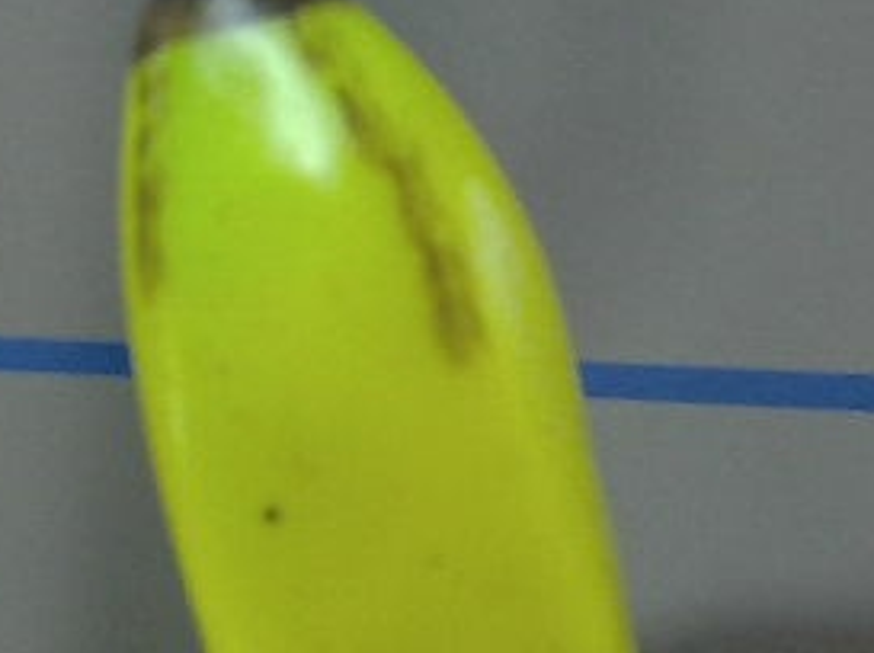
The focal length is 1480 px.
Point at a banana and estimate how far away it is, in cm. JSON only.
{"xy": [356, 388], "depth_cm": 11.1}
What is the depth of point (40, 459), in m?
0.443
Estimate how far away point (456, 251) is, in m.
0.113
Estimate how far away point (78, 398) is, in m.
0.441
